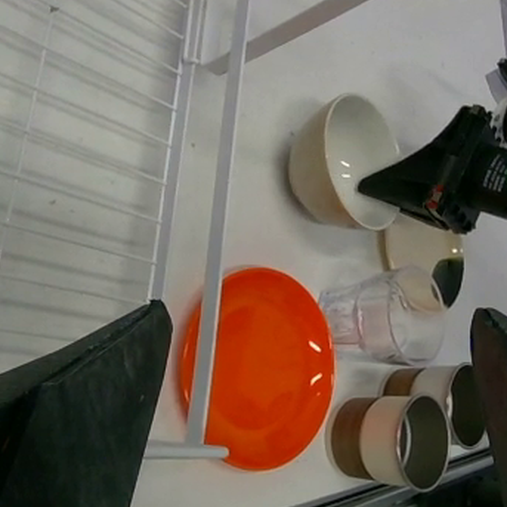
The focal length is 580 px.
Along the approach direction, how far is the orange-red plate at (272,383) past the fingertips? Tell me briefly. -> The orange-red plate is 12.6 centimetres ahead.
Relative to the hand, does the orange-red plate fall on the left or right? Tell me briefly. -> That's left.
How far back from the lens is the cream brown-banded cup at (388,439)? Tell me briefly. -> About 45.2 centimetres.
How much farther forward along the gripper's axis is the bowl at (345,144) than the fingertips? Tell me briefly. -> It's 33.5 centimetres.
sideways offset the bowl at (345,144) vs gripper
Tell me briefly. -> Just about 0.6 centimetres to the right.
